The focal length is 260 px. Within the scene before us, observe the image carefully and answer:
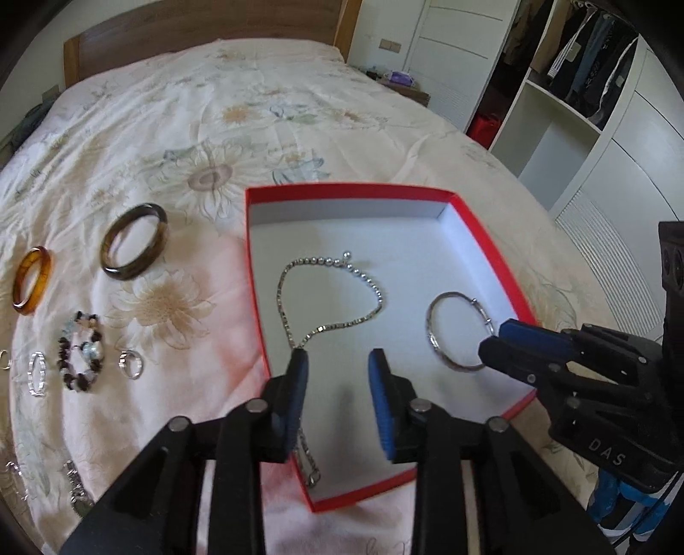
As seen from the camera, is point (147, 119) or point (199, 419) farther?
point (147, 119)

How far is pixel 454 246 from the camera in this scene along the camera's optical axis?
254 millimetres

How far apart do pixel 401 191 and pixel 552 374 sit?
19.4 centimetres

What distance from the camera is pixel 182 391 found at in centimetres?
13.5

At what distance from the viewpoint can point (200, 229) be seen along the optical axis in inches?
7.93

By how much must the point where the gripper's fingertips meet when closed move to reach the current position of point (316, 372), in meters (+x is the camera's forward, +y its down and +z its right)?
(0.026, 0.018, -0.013)

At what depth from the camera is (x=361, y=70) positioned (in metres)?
1.298

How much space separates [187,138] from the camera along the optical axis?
28.7cm

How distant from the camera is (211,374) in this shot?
0.146 metres

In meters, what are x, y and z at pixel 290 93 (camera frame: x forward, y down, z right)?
(0.459, -0.431, -0.107)

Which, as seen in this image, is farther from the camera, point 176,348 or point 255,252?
point 255,252

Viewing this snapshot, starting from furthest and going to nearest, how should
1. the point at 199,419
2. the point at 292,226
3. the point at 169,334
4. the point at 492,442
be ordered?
1. the point at 292,226
2. the point at 169,334
3. the point at 199,419
4. the point at 492,442

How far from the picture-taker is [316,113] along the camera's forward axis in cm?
38.8

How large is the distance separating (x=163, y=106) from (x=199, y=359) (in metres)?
0.557

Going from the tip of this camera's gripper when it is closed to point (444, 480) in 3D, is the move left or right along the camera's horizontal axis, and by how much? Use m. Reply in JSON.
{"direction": "right", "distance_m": 0.026}

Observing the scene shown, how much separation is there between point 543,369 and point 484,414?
9.0 cm

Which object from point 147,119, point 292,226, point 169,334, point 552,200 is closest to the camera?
point 169,334

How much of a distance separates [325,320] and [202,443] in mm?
122

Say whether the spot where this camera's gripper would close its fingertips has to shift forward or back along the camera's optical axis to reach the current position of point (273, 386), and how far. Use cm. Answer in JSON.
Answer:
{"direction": "back", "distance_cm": 3.6}

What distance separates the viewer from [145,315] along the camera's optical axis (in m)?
0.150

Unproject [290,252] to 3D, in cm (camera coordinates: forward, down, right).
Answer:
(20.1, -2.7, -3.7)

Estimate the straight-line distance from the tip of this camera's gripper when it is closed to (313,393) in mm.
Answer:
38

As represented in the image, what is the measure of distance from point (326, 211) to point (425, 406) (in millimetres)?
181

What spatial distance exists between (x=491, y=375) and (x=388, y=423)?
15.8cm

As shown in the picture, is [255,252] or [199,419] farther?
[255,252]

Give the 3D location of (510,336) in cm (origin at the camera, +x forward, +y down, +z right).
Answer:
(14.3, 3.2, 11.2)

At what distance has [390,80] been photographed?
1305 millimetres
